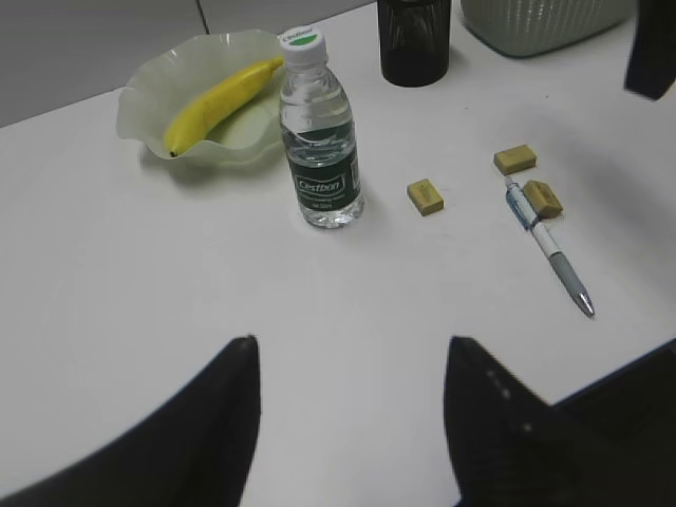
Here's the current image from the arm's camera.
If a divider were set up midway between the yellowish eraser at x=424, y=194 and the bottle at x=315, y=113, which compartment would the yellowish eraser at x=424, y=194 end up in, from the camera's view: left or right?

right

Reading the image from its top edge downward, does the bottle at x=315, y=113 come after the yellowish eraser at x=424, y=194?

no

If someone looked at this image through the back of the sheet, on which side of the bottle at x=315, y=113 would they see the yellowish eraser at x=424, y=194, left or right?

left

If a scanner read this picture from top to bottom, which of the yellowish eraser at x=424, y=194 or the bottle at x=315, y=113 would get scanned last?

the yellowish eraser

